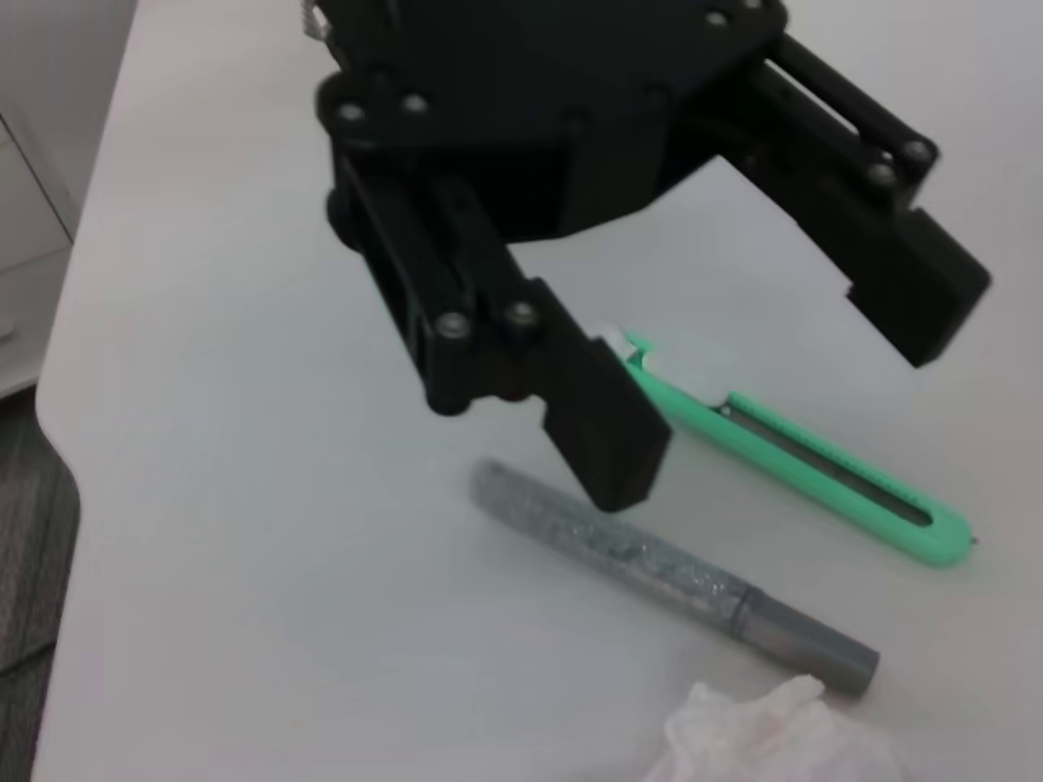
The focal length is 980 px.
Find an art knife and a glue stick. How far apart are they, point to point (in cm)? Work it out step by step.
Art knife: pixel (800, 465), depth ≈ 27.5 cm
Glue stick: pixel (668, 571), depth ≈ 24.9 cm
Gap in the image plane ≈ 4.7 cm
Depth gap = 27.5 - 24.9 = 2.6 cm
Distance = √(gap in the image plane² + depth gap²) = √(4.7² + 2.6²) = 5.4 cm
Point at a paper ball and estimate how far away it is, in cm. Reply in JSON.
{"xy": [766, 743], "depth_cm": 22.9}
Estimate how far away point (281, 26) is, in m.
0.500
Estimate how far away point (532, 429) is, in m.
0.302
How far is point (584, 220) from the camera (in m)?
0.180
